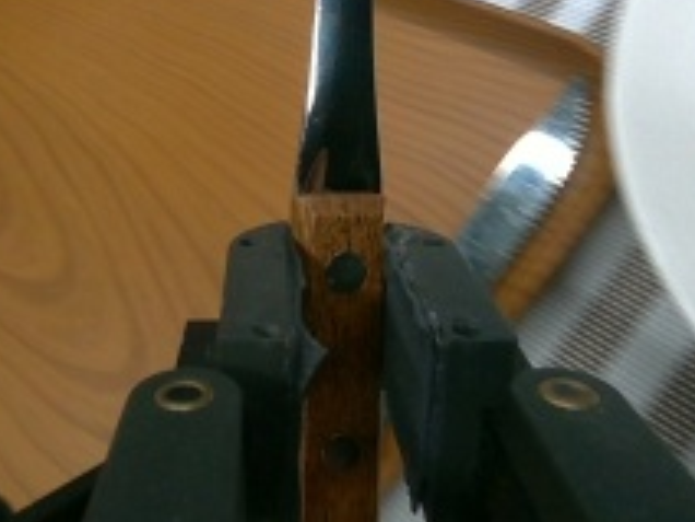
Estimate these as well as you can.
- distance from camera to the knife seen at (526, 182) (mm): 186
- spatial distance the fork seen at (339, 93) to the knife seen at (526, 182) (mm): 107
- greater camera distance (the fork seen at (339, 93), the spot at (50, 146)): spot at (50, 146)
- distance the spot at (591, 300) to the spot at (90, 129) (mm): 184
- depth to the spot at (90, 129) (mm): 257
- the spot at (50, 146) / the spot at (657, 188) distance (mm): 210
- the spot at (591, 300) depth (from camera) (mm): 175
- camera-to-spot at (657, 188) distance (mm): 145
